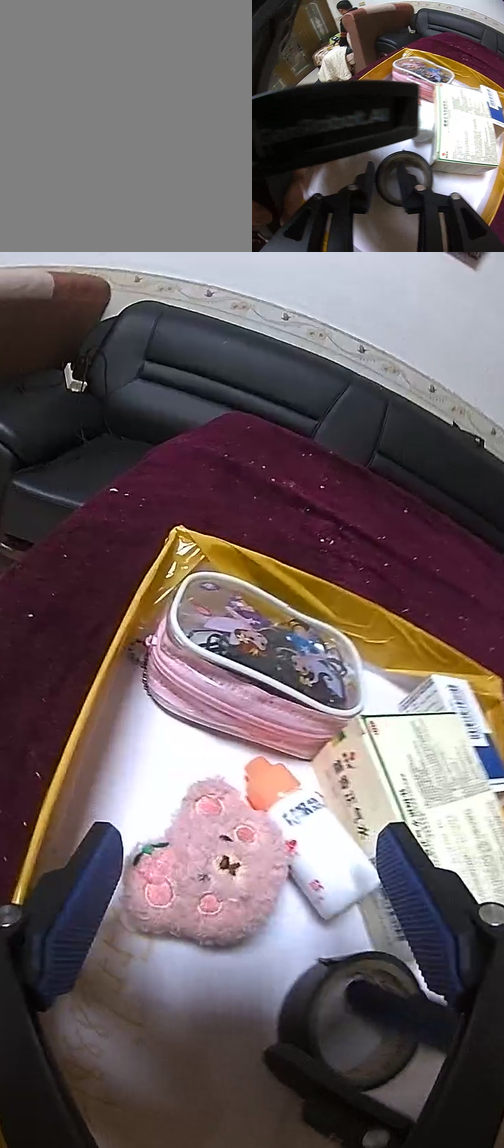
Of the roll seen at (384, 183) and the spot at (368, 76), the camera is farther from the spot at (368, 76).
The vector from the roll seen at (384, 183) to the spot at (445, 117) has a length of 0.087 m.
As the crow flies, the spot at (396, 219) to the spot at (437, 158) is 0.076 m.
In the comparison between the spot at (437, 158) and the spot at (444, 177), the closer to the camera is the spot at (437, 158).
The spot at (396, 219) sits 0.093 m from the camera.
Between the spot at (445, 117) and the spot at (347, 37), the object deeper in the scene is the spot at (347, 37).
